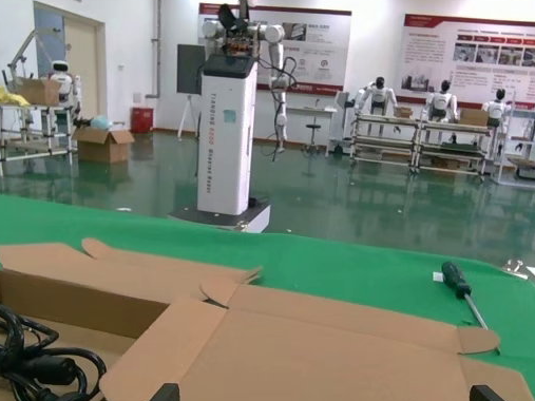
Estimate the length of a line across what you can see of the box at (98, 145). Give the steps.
Physical size ≈ 61.1 cm
Edges: (79, 144), (129, 147)
Size in the image = √((129 - 79)² + (147 - 144)²) = 50 px
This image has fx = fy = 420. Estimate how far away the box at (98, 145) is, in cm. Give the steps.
Distance = focal length · physical size / size in the image = 420 · 61.1 / 50 = 513.2 cm
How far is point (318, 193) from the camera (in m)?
4.448
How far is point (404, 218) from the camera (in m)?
3.890
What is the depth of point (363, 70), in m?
6.386
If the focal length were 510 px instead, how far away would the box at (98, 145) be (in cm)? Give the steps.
Distance = focal length · physical size / size in the image = 510 · 61.1 / 50 = 623.2 cm
